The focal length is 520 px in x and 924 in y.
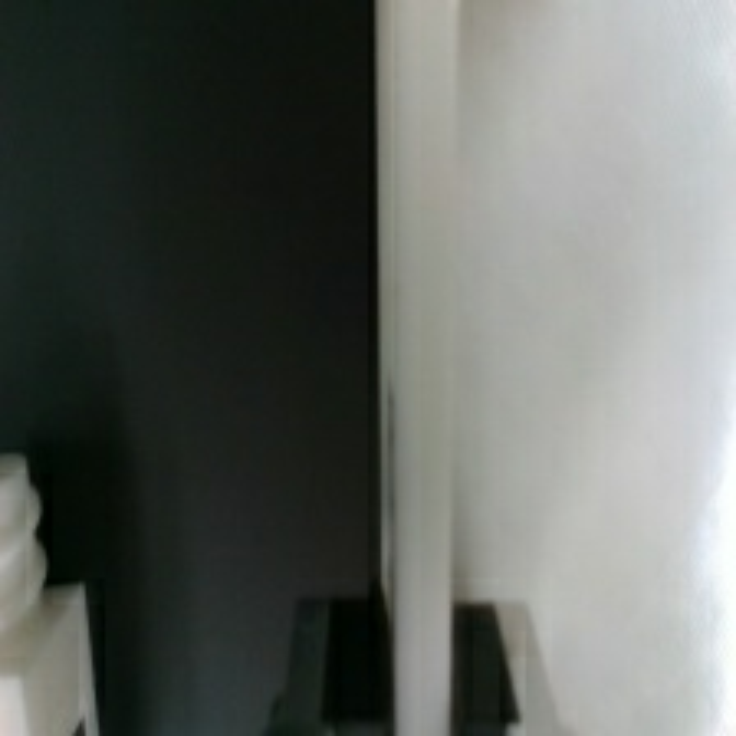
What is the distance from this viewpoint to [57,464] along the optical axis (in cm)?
15.4

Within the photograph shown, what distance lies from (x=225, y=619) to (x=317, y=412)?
0.047 m

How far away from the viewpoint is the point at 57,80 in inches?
5.57

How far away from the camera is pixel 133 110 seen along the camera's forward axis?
0.468 feet

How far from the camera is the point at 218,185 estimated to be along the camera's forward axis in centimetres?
14.5

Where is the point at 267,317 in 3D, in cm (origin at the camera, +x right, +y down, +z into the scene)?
(-3.0, -0.7, 14.9)

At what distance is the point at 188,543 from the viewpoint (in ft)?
0.515

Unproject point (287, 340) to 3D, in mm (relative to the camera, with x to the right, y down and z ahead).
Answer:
(-25, -4, 150)

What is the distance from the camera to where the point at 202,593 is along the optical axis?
6.25 inches

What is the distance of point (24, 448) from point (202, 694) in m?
0.067

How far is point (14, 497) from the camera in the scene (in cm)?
14.6

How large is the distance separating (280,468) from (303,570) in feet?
0.063

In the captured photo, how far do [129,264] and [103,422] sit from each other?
0.091 ft

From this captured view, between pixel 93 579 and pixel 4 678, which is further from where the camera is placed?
pixel 93 579

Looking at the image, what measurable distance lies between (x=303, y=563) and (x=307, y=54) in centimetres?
8.3

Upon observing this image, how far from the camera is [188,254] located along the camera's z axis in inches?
5.80

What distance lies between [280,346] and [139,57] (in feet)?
0.190

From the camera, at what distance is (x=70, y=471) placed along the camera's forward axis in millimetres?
154

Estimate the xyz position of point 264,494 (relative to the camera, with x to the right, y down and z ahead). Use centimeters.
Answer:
(-3.3, 2.2, 15.5)
